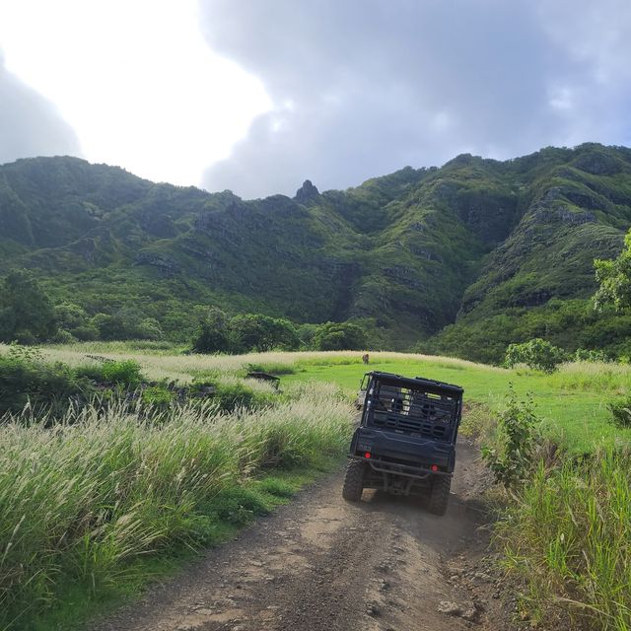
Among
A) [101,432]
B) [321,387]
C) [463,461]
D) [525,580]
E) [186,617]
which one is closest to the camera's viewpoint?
[186,617]

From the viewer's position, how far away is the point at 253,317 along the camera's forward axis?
64688mm

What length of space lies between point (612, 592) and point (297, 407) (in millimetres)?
10193

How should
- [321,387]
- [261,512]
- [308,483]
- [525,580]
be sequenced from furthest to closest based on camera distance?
[321,387]
[308,483]
[261,512]
[525,580]

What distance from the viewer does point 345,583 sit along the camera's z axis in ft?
17.5

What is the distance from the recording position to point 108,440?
21.3 feet

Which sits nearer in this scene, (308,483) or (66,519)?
(66,519)

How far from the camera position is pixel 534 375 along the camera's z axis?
28188mm

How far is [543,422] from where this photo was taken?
10.1m

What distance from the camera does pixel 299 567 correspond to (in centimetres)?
568

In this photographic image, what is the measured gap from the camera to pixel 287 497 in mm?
8719

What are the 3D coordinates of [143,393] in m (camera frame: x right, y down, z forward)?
(-4.80, 2.19, 13.09)

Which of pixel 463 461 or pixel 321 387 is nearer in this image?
pixel 463 461

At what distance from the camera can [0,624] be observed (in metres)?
3.56

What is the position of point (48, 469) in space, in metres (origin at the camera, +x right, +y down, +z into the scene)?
(-2.80, 1.62, 4.93)

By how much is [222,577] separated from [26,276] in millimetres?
65978

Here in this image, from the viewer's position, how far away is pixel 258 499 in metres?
7.77

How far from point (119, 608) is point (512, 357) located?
41.0 meters

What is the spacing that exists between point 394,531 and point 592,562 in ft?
11.2

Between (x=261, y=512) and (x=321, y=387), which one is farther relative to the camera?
(x=321, y=387)

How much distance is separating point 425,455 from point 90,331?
230 feet

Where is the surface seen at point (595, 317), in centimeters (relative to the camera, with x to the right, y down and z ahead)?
(3881, 34, 6494)

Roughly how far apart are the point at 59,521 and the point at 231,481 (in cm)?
352
